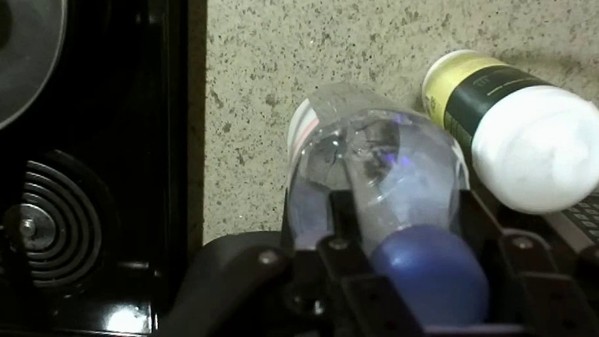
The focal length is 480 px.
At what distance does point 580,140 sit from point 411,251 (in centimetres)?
22.6

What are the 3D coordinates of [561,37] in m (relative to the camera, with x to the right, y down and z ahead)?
(0.266, -0.133, 0.482)

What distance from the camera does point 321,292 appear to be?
0.324ft

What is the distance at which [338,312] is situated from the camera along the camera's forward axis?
3.63 inches

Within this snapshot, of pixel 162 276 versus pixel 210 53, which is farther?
pixel 162 276

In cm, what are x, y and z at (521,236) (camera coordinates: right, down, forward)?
(6.3, 1.9, 13.4)

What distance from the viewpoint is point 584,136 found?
0.981ft

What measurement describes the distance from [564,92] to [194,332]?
296 mm

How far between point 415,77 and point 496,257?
389 millimetres

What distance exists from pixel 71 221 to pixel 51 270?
0.218 feet

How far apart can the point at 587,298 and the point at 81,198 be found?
476 mm

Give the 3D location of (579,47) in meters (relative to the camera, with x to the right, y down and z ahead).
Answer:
(0.286, -0.124, 0.485)

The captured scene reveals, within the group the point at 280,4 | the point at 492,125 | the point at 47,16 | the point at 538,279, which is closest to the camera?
the point at 538,279

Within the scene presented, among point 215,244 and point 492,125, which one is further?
point 215,244

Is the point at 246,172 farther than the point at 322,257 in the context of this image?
Yes

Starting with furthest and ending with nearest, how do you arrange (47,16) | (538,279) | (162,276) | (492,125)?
1. (162,276)
2. (47,16)
3. (492,125)
4. (538,279)

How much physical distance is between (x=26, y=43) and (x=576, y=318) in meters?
0.462

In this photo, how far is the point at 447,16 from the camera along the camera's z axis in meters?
0.477

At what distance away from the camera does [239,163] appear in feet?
1.744

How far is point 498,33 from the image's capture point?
481 mm

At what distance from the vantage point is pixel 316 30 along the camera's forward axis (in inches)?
19.04

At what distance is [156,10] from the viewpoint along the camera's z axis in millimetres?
430

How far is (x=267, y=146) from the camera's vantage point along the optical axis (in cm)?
52.5
